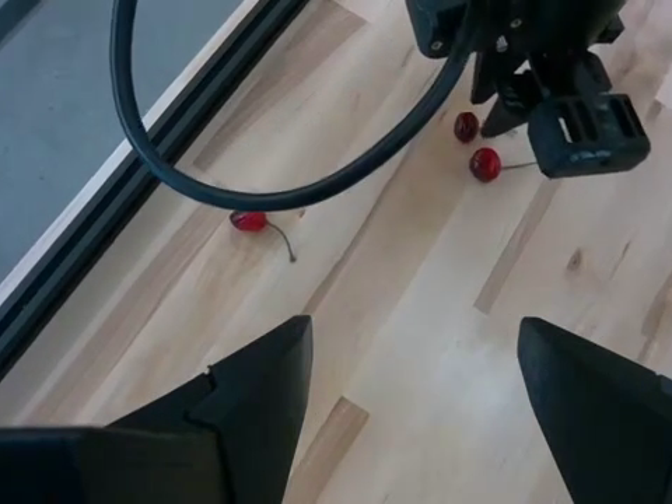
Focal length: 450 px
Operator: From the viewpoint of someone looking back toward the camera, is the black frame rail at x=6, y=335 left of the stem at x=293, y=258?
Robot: no
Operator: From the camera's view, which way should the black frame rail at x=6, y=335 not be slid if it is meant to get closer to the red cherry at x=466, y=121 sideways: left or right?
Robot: left
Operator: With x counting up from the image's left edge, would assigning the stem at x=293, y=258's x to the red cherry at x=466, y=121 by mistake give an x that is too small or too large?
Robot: too small
